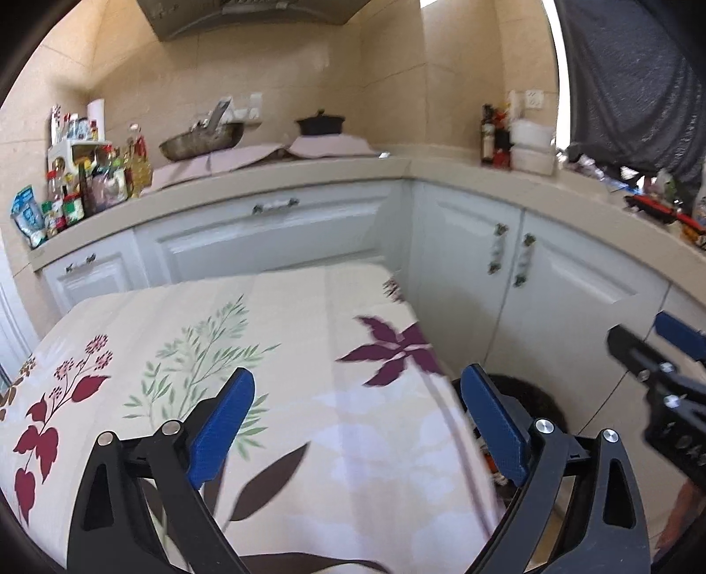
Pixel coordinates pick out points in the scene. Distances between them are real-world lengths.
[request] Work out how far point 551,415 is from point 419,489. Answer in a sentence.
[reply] It's about 387 millimetres.
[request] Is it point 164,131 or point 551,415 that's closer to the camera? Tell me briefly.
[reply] Going with point 551,415.
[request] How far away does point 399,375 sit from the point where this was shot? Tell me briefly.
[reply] Approximately 258 millimetres.
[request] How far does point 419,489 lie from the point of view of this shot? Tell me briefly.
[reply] Somewhere near 156 millimetres.
